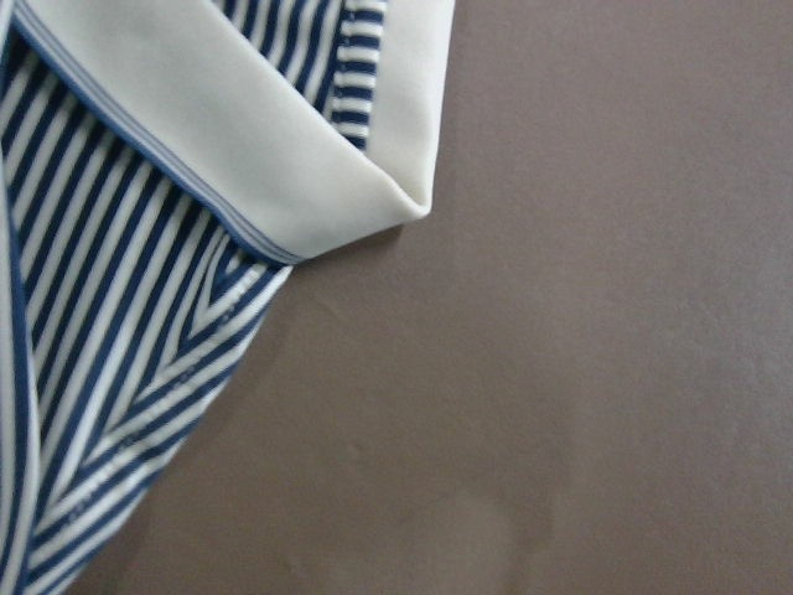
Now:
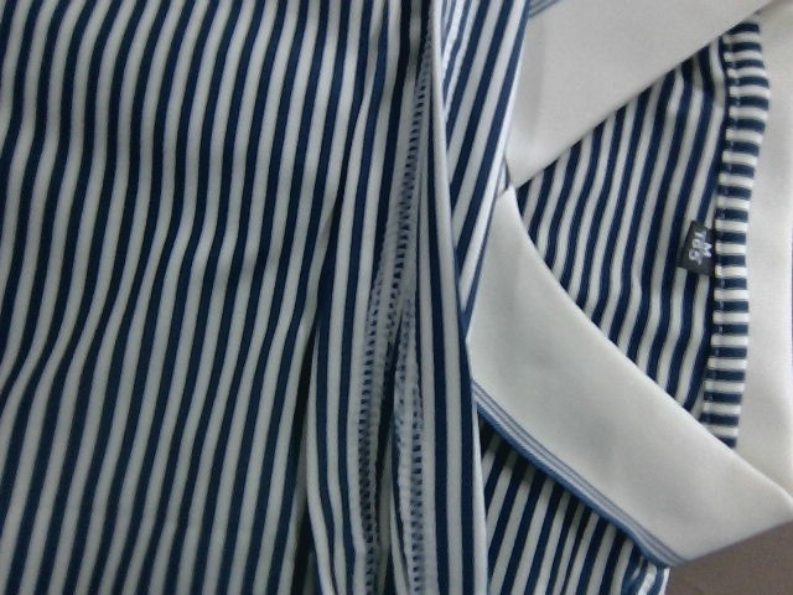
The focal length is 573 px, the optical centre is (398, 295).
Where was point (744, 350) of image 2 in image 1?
[375, 40]
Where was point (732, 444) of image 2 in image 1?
[361, 144]
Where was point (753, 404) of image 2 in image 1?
[387, 103]
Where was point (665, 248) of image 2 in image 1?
out of view
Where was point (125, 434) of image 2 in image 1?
out of view
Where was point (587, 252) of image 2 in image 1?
out of view
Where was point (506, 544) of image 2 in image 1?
[83, 217]
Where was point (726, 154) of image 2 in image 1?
out of view
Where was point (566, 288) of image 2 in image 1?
out of view
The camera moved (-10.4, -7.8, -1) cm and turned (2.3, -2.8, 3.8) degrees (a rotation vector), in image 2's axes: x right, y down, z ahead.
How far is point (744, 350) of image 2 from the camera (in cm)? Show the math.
In image 1: (375, 40)
Lens distortion: small
Corrected for the turn = (375, 40) rotated by (-2.3, 2.8, -3.8) degrees = (387, 69)
Shift in x = 387 − 744 = -357 px
Pixels from centre = 387 − 398 = -11 px
Depth = (focal length × move right − pixels from centre × move ahead) / shift = (573 × (-10.4) − (-11) × (-1)) / (-357) = (-5959.2 − 11) / (-357) = -5970.2 / (-357) = 16.7 cm
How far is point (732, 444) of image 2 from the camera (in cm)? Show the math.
In image 1: (361, 144)
Lens distortion: small
Corrected for the turn = (361, 144) rotated by (-2.3, 2.8, -3.8) degrees = (380, 170)
Shift in x = 380 − 732 = -352 px
Pixels from centre = 380 − 398 = -18 px
Depth = (focal length × move right − pixels from centre × move ahead) / shift = (573 × (-10.4) − (-18) × (-1)) / (-352) = (-5959.2 − 18) / (-352) = -5977.2 / (-352) = 17.0 cm
